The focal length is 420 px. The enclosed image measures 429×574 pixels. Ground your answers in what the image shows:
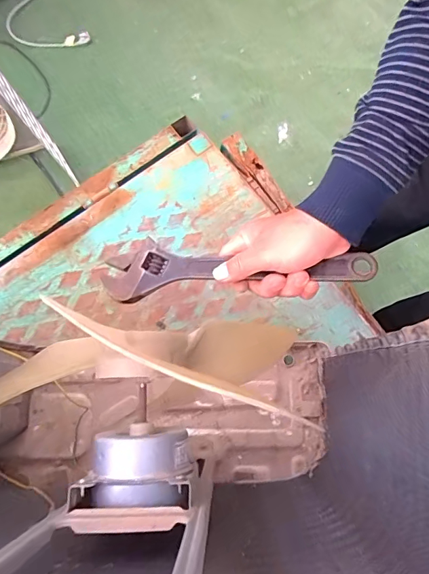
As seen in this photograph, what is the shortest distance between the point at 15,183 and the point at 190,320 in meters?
1.033

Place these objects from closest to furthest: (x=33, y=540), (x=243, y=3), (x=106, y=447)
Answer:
(x=33, y=540) → (x=106, y=447) → (x=243, y=3)

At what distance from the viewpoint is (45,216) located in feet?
2.704

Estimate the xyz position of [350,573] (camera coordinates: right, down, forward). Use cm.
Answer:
(11.1, 23.1, 34.7)

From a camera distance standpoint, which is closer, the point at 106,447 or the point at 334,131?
the point at 106,447

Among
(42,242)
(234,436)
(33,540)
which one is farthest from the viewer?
(42,242)

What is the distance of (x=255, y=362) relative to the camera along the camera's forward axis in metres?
0.542

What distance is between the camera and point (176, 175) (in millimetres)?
823

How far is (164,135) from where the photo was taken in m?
0.853

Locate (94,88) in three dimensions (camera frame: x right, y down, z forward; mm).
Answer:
(-443, -735, 1540)

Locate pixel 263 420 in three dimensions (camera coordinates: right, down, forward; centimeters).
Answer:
(8.3, 22.2, 70.9)

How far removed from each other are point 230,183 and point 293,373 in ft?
1.237

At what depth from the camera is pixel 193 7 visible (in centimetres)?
158.8

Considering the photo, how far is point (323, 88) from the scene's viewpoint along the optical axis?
4.953 feet

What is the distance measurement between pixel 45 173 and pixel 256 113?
809mm

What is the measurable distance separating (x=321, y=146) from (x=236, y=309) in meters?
0.895

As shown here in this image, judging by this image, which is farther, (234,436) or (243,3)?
(243,3)

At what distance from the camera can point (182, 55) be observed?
155.6cm

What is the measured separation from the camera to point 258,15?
5.211ft

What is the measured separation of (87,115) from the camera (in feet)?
4.974

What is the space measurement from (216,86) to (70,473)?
136.8 centimetres

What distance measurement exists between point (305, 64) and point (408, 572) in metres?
1.633
